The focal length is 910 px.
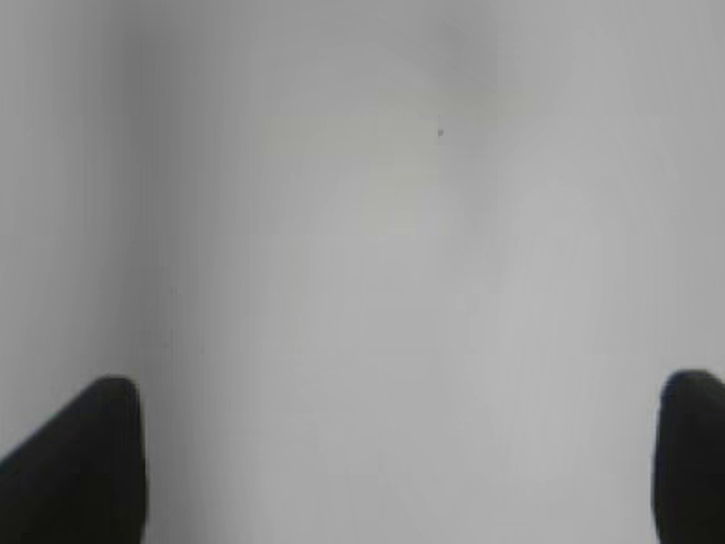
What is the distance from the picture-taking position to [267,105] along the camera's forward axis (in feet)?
0.923

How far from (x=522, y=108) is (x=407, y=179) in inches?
1.60

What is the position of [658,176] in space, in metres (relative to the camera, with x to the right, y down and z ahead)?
(0.086, -0.028, 0.262)

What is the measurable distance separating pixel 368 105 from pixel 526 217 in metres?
0.059

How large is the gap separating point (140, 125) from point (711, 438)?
22.8 centimetres

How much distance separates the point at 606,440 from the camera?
0.900ft

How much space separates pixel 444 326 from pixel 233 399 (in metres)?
0.072

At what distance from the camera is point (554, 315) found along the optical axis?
0.272 m

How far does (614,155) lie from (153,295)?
0.150 metres

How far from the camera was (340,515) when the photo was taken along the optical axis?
29.5cm

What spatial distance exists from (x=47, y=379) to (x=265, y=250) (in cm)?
8.7

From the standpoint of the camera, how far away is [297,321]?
0.289 metres

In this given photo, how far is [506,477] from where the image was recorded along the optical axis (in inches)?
11.09

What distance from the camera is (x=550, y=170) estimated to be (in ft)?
0.875

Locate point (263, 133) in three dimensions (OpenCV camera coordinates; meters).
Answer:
(-0.031, -0.043, 0.283)

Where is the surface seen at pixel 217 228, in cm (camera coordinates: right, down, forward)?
(-4.6, -1.4, 29.0)

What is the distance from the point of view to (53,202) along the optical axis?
0.301 metres

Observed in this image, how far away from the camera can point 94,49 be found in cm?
29.1
